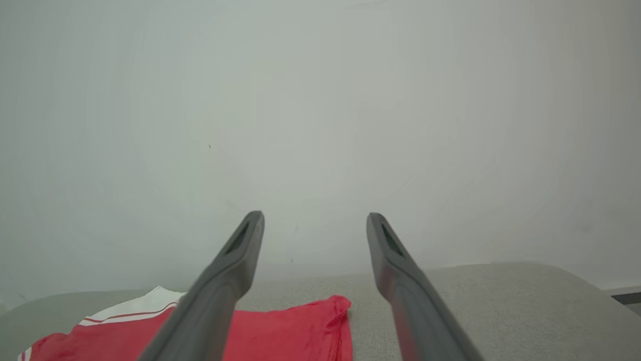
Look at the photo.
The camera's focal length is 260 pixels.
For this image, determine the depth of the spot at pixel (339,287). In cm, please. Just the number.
40.2
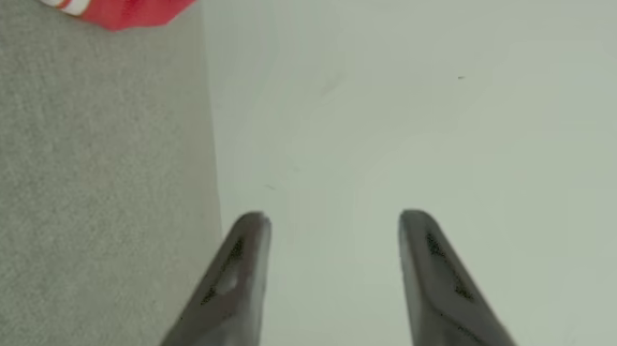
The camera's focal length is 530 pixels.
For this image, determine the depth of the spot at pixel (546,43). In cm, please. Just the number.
60.1
